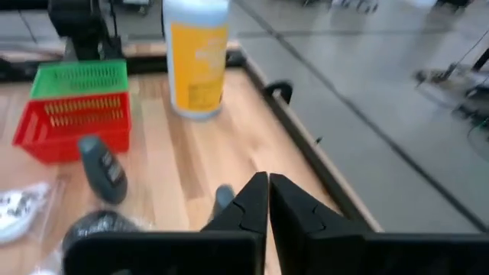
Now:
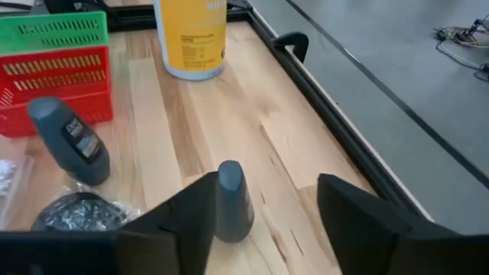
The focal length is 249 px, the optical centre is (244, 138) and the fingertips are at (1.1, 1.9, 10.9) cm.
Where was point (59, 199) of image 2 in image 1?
[87, 215]
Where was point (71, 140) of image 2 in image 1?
[104, 169]
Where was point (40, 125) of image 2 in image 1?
[84, 157]
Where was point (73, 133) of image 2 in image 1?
[106, 163]
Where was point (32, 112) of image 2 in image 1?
[80, 147]
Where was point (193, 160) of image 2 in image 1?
[195, 187]
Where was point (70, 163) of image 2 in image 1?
[100, 187]
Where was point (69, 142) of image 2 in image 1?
[102, 170]
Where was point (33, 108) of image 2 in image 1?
[81, 143]
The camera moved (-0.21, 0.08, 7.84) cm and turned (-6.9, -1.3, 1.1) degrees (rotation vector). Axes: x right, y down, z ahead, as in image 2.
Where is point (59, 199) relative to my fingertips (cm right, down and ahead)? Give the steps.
Same point in image 1: (87, 215)
Lens distortion: small
Without the rotation = (87, 215) rotated by (6.9, 1.3, -1.1) degrees = (100, 185)
Parallax in x = 100 - 59 = 41 px
Pixels from centre = 100 - 244 = -144 px
Depth = (focal length × move right - pixels from centre × move ahead) / parallax = (249 × (-0.21) - (-144) × 7.84) / 41 = (-52.29 - (-1128.96)) / 41 = 1076.67 / 41 = 26.3 cm
Right of the camera ≈ -19.7 cm
Down from the camera ≈ 6.5 cm
From the fingertips = (right, down, depth) - fingertips = (-19.7, 6.5, 26.3) - (1.1, 1.9, 10.9) = (-20.8, 4.6, 15.4) cm
Is that point where the fingertips would close? no
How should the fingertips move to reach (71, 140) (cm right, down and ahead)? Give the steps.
Same point in image 1: (104, 169)
Lens distortion: small
Without the rotation = (104, 169) rotated by (6.9, 1.3, -1.1) degrees = (113, 141)
Parallax in x = 113 - 71 = 42 px
Pixels from centre = 113 - 244 = -131 px
Depth = (focal length × move right - pixels from centre × move ahead) / parallax = (249 × (-0.21) - (-131) × 7.84) / 42 = (-52.29 - (-1027.04)) / 42 = 974.75 / 42 = 23.2 cm
Right of the camera ≈ -16.3 cm
Down from the camera ≈ 0.2 cm
From the fingertips = (right, down, depth) - fingertips = (-16.3, 0.2, 23.2) - (1.1, 1.9, 10.9) = (-17.4, -1.7, 12.3) cm
Is that point where the fingertips would close? no
